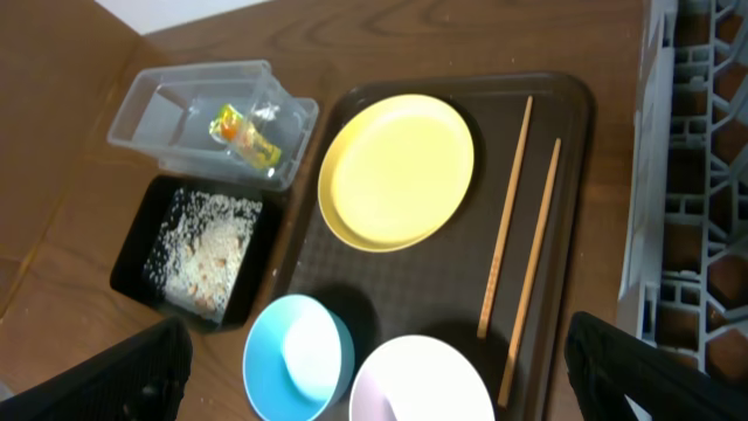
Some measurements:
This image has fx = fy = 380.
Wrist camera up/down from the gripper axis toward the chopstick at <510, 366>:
Down
